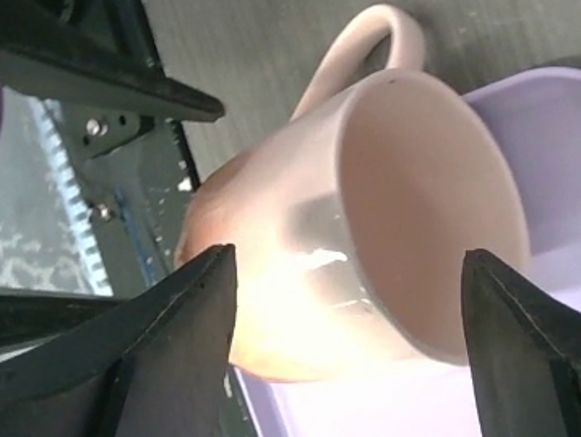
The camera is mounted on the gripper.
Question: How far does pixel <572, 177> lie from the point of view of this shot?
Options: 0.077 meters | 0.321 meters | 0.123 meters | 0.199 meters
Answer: 0.199 meters

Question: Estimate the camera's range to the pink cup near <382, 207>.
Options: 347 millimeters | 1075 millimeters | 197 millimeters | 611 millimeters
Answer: 197 millimeters

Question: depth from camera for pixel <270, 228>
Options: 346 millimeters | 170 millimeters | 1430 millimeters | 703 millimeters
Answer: 170 millimeters

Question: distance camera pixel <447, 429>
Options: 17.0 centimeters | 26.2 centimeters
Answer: 26.2 centimeters

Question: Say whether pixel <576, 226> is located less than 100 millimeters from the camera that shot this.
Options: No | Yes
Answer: No

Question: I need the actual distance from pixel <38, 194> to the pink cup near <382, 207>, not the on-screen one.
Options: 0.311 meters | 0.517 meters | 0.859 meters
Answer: 0.311 meters

